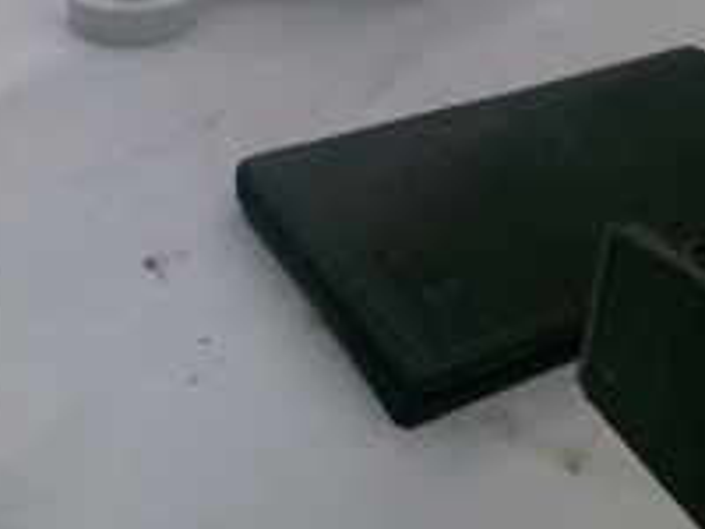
### Estimate the true distance between pixel (188, 171) and pixel (311, 234).
A: 3.7 centimeters
B: 6.5 centimeters
C: 1.2 centimeters
D: 2.1 centimeters
B

### Estimate how far from the lens pixel (188, 171) is.
A: 17.4 centimeters
B: 12.0 centimeters
C: 25.2 centimeters
C

### If you measured from the camera, would pixel (452, 22) or pixel (311, 234) be closer?
A: pixel (452, 22)
B: pixel (311, 234)
B

### I need to know: is pixel (234, 386) over 27 centimeters from the camera?
A: Yes
B: No
B

### Does the gap between the lens and pixel (664, 181) exceed 40 centimeters?
A: Yes
B: No
B

### From this vantage point, how far off is pixel (421, 290)?
A: 60.7 centimeters
B: 19.9 centimeters
C: 11.4 centimeters
D: 34.8 centimeters
B

### Could you estimate how far pixel (12, 474) is from the camera?
A: 16.1 centimeters
B: 33.0 centimeters
A

